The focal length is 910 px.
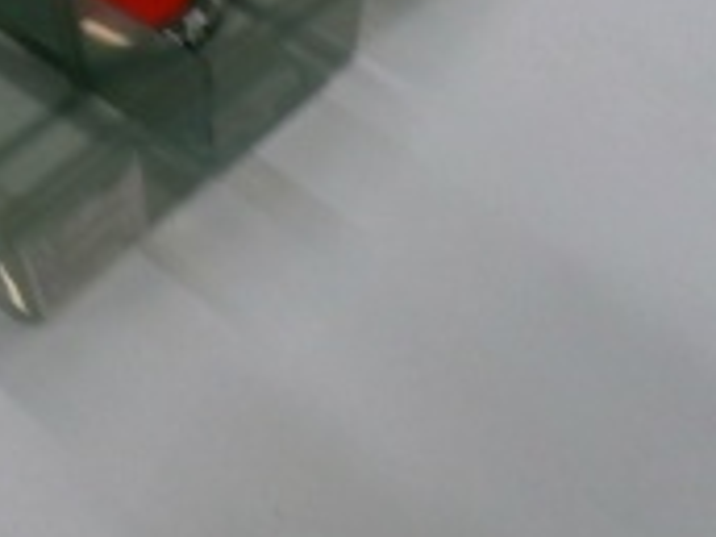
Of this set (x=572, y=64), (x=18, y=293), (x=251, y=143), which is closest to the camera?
(x=18, y=293)

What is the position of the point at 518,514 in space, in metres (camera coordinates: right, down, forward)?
(0.033, 0.051, 0.188)

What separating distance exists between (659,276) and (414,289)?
2.41 inches

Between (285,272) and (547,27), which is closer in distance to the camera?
(285,272)

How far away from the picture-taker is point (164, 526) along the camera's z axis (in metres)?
0.18

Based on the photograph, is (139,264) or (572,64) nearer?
(139,264)

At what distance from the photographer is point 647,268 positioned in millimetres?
230

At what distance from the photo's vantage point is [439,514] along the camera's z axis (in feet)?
0.61

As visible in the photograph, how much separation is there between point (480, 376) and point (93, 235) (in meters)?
0.09

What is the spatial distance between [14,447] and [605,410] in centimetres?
13.0

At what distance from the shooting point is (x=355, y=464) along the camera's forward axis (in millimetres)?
193

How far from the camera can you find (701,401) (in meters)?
0.21

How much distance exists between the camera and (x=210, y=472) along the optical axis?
0.19 metres

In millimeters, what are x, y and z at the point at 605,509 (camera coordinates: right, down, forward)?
(51, 51, 190)

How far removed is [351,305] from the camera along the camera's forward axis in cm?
21.7

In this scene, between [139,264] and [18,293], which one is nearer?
[18,293]

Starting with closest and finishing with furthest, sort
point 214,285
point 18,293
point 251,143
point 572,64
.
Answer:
point 18,293, point 214,285, point 251,143, point 572,64

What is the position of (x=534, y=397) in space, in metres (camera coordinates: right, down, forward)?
(0.039, 0.029, 0.206)

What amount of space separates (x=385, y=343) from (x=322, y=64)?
8.3 cm

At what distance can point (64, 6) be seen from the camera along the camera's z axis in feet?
0.74

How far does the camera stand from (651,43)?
0.924 ft

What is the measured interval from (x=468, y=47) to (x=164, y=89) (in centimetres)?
10.9

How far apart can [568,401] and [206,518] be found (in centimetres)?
8.4
